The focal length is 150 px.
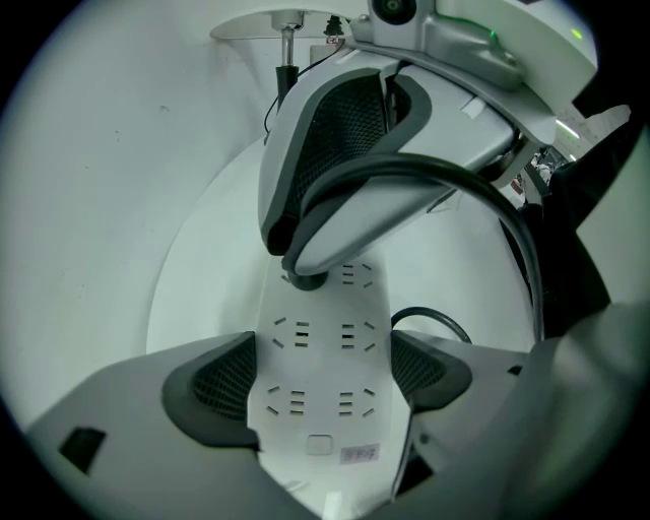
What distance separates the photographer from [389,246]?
0.515ft

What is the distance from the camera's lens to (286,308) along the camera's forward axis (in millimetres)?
98

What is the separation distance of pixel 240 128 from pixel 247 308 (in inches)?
11.94

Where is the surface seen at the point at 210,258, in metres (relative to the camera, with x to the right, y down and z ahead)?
(-0.112, -0.003, 0.130)

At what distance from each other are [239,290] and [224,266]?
3.0 cm

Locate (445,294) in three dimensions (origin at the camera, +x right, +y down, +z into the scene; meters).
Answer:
(0.128, 0.035, 0.137)

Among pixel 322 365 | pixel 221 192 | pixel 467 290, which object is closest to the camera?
pixel 322 365

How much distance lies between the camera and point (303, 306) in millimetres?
99

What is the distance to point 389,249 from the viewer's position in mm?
155

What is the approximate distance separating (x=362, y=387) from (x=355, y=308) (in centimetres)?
5.2

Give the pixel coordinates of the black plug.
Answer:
(304,276)

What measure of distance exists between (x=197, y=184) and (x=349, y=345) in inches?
9.92

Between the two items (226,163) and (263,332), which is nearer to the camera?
(263,332)

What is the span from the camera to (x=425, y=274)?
0.477 ft

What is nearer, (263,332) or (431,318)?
(263,332)

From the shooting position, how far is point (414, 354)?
0.220 ft

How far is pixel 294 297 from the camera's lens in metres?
0.101

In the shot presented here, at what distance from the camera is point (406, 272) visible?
14.4cm

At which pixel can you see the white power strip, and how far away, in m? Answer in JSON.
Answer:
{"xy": [319, 341], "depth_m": 0.091}
